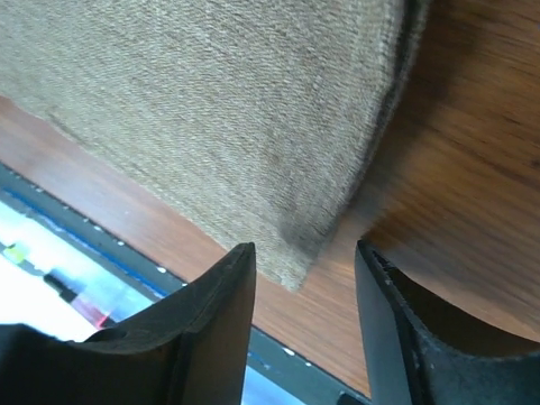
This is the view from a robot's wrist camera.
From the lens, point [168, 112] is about 5.9 inches away.
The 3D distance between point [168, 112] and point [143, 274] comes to 10.7 inches.
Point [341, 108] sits 3.9 inches from the camera.
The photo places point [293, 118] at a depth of 4.4 inches.
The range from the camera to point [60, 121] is 8.3 inches.
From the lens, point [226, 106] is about 5.0 inches away.
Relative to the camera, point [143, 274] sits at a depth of 15.4 inches.
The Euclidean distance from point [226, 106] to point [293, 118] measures 0.9 inches.
